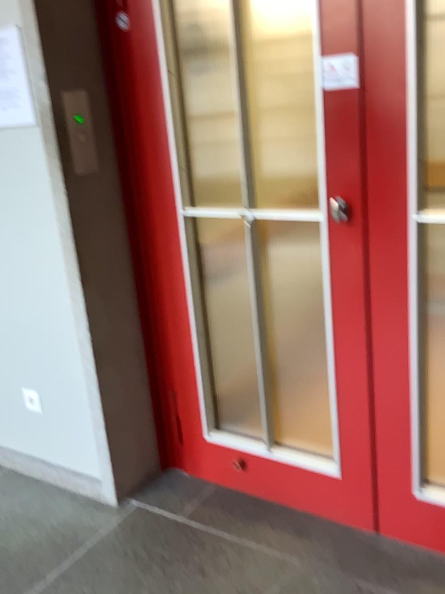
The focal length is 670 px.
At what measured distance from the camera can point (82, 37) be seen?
2.12 m

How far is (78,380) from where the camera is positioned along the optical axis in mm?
2443

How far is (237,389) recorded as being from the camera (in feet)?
9.37

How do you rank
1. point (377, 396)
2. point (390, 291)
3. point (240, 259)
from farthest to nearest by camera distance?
point (240, 259) > point (377, 396) > point (390, 291)

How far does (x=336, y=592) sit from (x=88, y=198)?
1.46 metres

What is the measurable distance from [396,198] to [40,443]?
174 centimetres

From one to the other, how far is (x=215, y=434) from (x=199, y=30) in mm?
1509

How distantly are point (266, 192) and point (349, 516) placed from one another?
1.12 meters

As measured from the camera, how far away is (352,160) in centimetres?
189

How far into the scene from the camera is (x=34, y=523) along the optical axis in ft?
8.11

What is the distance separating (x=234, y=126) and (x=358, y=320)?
998 mm

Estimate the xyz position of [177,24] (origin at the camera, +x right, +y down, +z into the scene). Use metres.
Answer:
(-0.16, -0.98, 2.41)

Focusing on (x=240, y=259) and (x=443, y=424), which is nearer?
(x=240, y=259)

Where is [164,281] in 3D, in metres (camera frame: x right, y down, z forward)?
(-0.21, -0.05, 2.39)

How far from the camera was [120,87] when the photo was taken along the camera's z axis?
7.41 feet

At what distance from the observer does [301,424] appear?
9.72ft

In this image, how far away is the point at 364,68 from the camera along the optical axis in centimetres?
179

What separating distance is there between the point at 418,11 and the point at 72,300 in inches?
54.6

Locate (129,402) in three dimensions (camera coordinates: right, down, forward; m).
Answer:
(-0.35, 0.40, 2.51)

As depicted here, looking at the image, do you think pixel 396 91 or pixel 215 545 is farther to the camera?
pixel 215 545

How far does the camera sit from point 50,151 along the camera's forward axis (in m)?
2.16

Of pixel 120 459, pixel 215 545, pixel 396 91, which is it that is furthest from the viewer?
pixel 120 459

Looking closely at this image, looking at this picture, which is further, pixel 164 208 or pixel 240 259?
pixel 240 259
